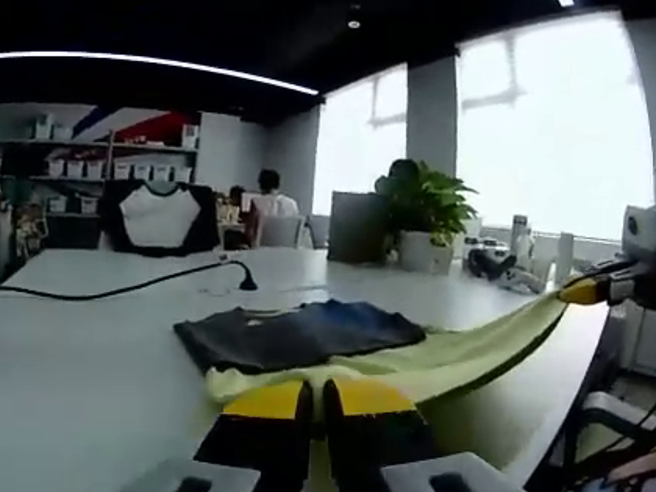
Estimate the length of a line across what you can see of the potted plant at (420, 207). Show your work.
Real size ≈ 32.0 cm
Endpoints: (398, 254), (438, 172)
Size in pixels = sqrt((438 - 398)^2 + (254 - 172)^2) = 91 px
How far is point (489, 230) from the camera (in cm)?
248.5
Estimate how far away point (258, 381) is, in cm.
28.2
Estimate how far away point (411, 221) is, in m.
1.079
